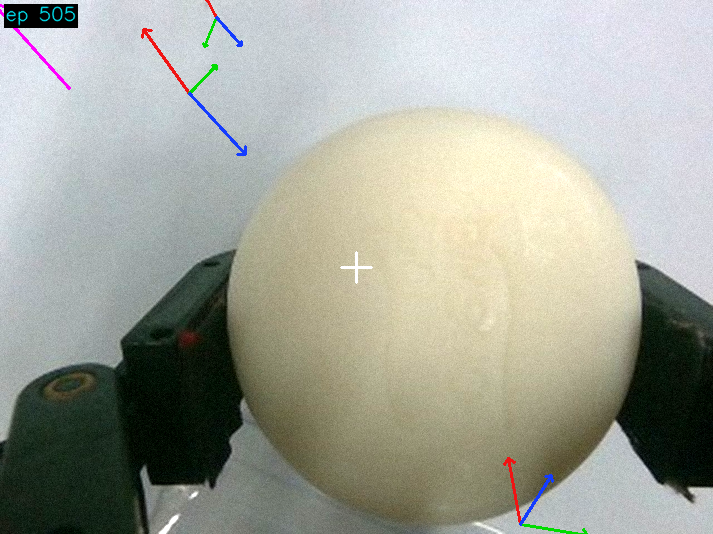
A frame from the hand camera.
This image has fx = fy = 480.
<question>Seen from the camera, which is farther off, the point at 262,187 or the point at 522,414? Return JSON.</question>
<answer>{"answer": "point at 262,187"}</answer>
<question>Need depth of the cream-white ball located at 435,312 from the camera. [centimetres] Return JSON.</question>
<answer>{"answer_cm": 6.7}</answer>
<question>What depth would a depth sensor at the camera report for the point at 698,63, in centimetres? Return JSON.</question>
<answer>{"answer_cm": 11.9}</answer>
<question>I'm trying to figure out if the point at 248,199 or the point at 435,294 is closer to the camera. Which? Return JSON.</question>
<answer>{"answer": "point at 435,294"}</answer>
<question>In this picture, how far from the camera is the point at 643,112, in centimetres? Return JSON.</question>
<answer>{"answer_cm": 12.0}</answer>
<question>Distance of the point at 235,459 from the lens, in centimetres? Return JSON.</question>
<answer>{"answer_cm": 12.9}</answer>
